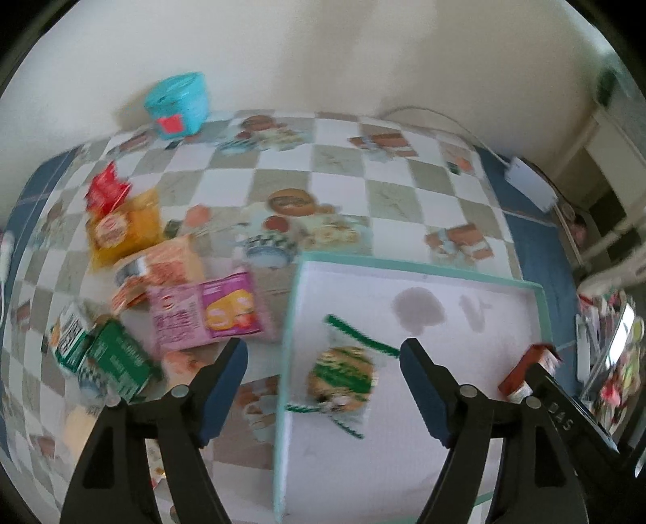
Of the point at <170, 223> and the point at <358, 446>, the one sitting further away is the point at <170, 223>.
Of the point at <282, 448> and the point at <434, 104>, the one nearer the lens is the point at <282, 448>.
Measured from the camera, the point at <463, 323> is 219 millimetres away.
